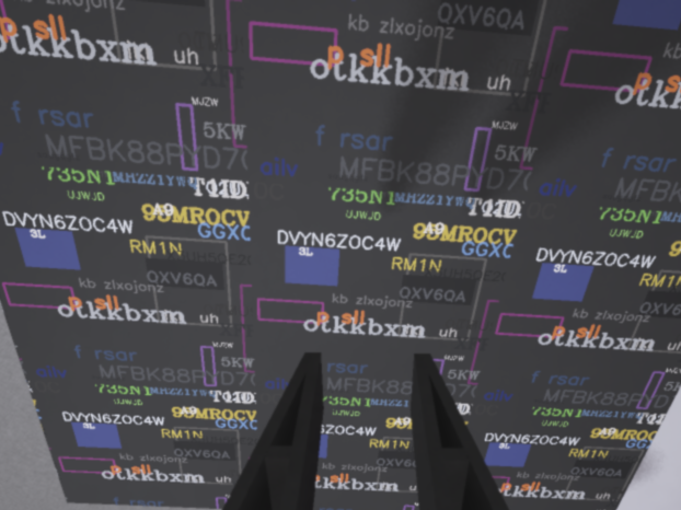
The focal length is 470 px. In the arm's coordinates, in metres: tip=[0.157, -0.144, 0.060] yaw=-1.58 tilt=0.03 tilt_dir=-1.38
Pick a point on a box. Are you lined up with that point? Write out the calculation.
Box: pixel (366, 222)
Spot straight below the gripper: (364, 271)
Gap right in the image ≈ 0.001 m
Gap up in the image ≈ 0.017 m
Image right, in the arm's axes = (cos(yaw), sin(yaw)) = (cos(-1.58), sin(-1.58)) = (-0.009, -1.000)
Image up, in the arm's axes = (-sin(yaw), cos(yaw)) = (1.000, -0.009)
Move = gap right · image right + gap up · image up = 0.001 · (-0.009, -1.000) + 0.017 · (1.000, -0.009) = (0.017, -0.001) m
New position = tip + move = (0.157, -0.144) + (0.017, -0.001) = (0.174, -0.145) m
Distance to move = √(0.017² + (-0.001)²) = 0.017 m
Lined up (within 0.02 m)? 0.017 < 0.02, so yes
